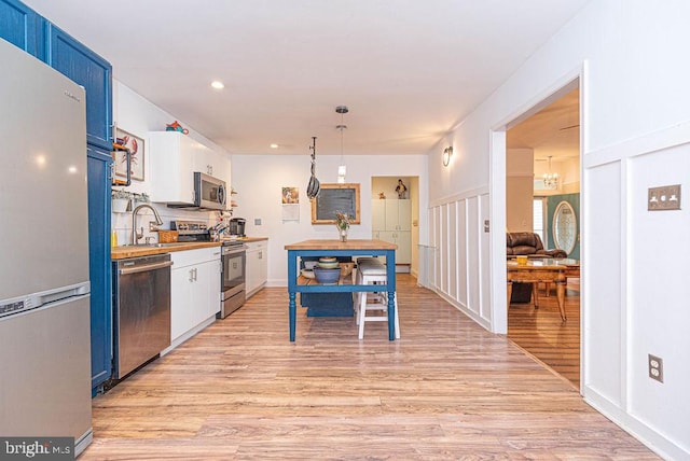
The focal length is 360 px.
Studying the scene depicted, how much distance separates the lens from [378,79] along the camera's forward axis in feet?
10.7

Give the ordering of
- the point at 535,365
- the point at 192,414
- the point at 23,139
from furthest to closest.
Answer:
the point at 535,365
the point at 192,414
the point at 23,139

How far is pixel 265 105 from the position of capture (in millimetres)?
3930

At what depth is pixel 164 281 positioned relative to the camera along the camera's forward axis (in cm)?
288

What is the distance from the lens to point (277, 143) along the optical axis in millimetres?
5730

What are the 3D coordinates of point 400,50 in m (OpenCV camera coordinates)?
(0.42, -1.35, 2.72)

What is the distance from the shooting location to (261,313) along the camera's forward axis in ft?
14.7

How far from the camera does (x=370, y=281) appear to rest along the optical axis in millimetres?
3490

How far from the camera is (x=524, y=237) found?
6055mm

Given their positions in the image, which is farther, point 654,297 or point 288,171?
point 288,171

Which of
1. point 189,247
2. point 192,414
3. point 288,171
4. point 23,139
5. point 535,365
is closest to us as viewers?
point 23,139

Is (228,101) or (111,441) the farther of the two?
(228,101)

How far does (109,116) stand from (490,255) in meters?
3.36

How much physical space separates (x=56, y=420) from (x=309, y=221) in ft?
17.2

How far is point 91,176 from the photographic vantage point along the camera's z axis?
2.08 meters

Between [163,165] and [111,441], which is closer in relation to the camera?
[111,441]

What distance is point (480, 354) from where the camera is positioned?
299cm

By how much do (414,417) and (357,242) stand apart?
7.26ft

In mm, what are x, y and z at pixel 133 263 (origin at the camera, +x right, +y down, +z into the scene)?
(-1436, 223, 2455)

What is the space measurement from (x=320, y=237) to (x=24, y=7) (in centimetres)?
522

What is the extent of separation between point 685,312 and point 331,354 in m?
2.24

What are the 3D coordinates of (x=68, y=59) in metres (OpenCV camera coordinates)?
(-1.50, -0.92, 1.96)

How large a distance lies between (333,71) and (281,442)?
2747mm
